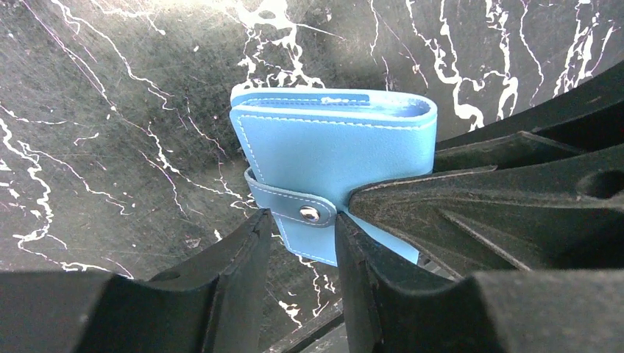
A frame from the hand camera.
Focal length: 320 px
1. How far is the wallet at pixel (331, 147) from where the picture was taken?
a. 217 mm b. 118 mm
b.
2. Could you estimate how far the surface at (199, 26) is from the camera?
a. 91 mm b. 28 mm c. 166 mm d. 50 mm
c.
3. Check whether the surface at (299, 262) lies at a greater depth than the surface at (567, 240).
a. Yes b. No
a.
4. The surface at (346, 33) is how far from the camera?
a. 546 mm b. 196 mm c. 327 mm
b.
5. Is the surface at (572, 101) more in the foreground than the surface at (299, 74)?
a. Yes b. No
a.
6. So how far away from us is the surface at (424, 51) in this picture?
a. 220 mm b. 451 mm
a.
